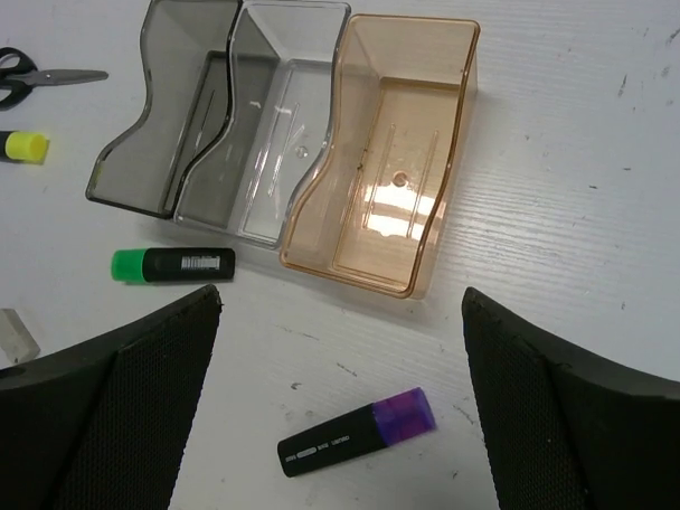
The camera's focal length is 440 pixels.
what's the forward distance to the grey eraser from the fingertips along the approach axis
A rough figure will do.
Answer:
9 cm
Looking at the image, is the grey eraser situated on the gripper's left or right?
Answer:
left
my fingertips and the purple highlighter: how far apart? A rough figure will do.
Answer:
15 cm
